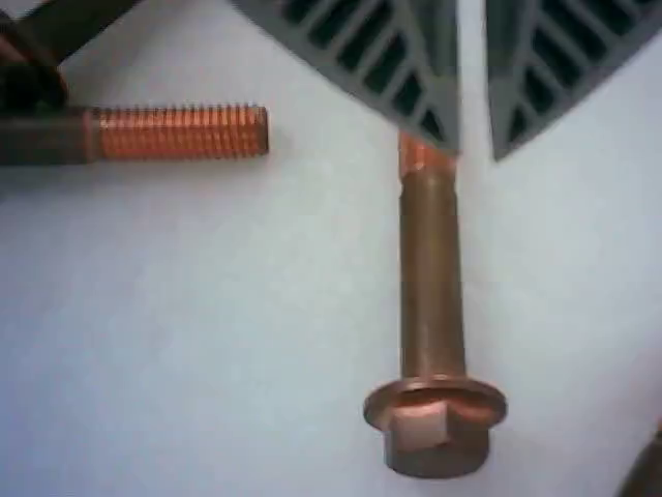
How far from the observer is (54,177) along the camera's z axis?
0.515ft

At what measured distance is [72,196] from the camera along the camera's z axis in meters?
0.160

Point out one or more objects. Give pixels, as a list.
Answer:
- copper bolt (430, 310)
